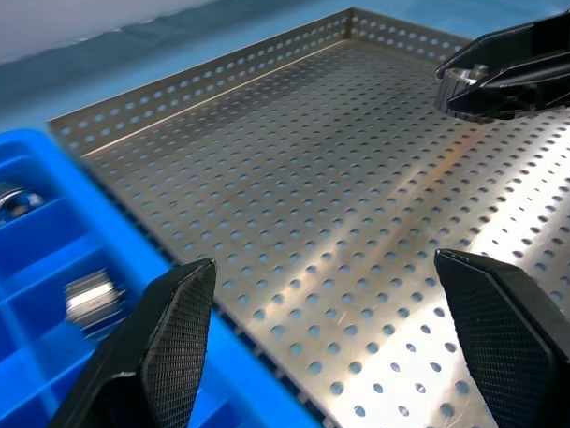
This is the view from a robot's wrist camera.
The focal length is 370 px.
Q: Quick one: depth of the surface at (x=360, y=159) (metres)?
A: 0.347 metres
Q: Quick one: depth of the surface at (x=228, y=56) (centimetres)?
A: 41.4 centimetres
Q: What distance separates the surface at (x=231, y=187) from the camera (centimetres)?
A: 32.4 centimetres
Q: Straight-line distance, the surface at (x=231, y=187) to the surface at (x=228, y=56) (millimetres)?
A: 179 millimetres
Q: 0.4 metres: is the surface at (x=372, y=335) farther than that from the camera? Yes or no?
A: No
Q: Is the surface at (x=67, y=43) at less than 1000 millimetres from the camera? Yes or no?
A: Yes
